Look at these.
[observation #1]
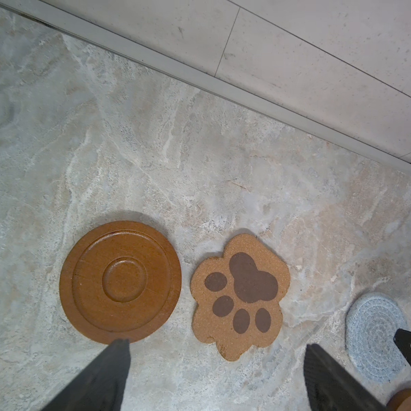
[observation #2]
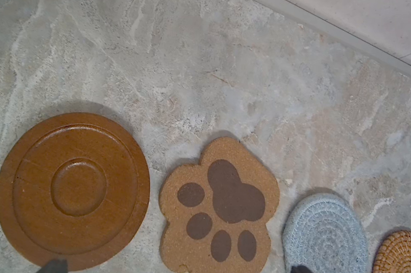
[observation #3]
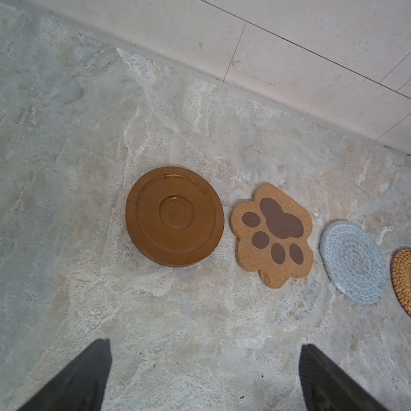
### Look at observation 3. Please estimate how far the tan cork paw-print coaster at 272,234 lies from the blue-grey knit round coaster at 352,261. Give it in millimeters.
123

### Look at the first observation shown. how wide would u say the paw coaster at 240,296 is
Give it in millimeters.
119

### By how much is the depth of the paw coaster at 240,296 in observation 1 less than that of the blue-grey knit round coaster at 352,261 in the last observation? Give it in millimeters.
54

